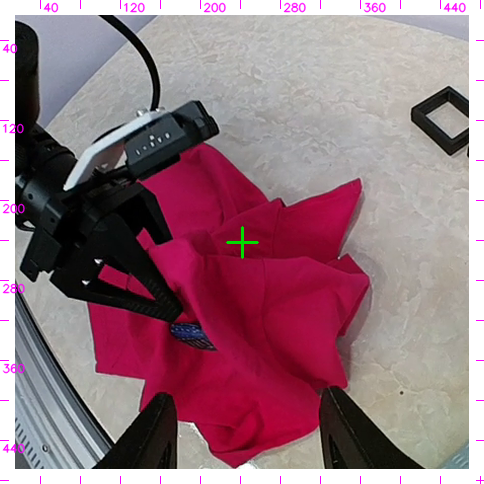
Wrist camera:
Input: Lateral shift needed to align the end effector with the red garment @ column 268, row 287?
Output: 0.020m right
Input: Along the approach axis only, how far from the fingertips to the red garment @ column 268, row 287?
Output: 0.141m
